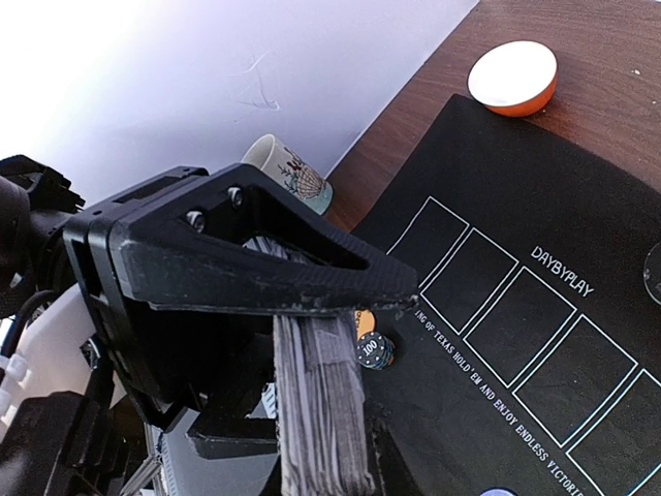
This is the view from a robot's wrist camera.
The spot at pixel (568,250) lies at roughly 28.3cm from the camera.
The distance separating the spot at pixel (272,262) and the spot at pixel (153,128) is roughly 54.8cm.
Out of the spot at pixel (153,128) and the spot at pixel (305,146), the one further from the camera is the spot at pixel (305,146).
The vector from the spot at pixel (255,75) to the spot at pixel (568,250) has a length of 52.0cm.
